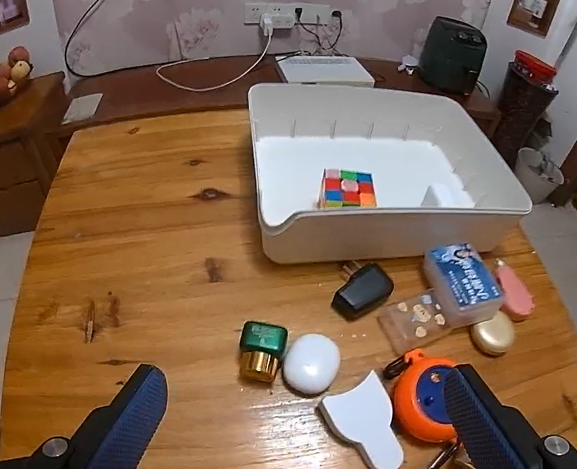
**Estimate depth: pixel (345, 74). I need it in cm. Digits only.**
122.1

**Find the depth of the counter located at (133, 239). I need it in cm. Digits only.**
38.6

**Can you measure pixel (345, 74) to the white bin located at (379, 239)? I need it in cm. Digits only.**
104.5

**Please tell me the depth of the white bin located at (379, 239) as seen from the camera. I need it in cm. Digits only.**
35.7

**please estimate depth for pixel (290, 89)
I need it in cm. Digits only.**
46.6

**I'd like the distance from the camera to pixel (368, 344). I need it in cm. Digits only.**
32.8

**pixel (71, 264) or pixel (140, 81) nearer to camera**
pixel (71, 264)

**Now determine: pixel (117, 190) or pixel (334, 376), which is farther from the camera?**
pixel (117, 190)

